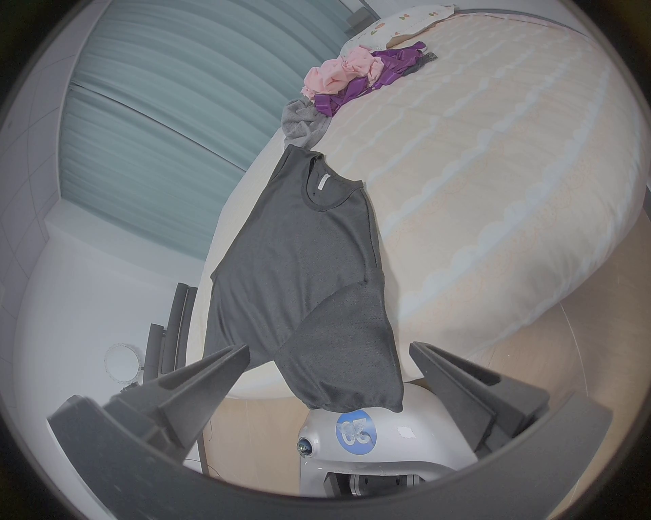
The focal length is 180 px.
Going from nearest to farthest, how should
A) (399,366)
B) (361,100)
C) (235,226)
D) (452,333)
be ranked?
(452,333) → (399,366) → (361,100) → (235,226)

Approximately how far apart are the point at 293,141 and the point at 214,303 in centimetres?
55.3

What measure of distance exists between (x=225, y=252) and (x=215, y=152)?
4.351 feet

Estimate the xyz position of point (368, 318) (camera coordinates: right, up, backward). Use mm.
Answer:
(38, -51, -146)

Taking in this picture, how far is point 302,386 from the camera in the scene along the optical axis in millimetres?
181

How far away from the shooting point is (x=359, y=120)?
29.9 centimetres

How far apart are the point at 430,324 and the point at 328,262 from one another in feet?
0.437

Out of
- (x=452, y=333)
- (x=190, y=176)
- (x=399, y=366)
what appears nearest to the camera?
(x=452, y=333)

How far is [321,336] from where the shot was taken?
178 mm

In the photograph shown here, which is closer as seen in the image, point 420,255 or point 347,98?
point 420,255

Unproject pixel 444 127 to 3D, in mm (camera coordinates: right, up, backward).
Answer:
(145, 161, -156)

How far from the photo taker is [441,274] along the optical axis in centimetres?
12.4

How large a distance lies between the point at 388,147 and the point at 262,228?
1.071 ft

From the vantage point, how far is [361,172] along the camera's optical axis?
0.771 ft

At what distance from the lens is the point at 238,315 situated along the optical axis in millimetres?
358

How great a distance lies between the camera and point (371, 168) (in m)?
0.225

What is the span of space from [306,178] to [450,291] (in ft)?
1.069

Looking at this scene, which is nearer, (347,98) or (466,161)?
(466,161)

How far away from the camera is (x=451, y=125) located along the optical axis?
0.148 meters

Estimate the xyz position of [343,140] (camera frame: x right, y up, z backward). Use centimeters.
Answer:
(3.8, 23.9, -30.9)

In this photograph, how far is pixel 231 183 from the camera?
5.213ft

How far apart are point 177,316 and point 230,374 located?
101.15 inches
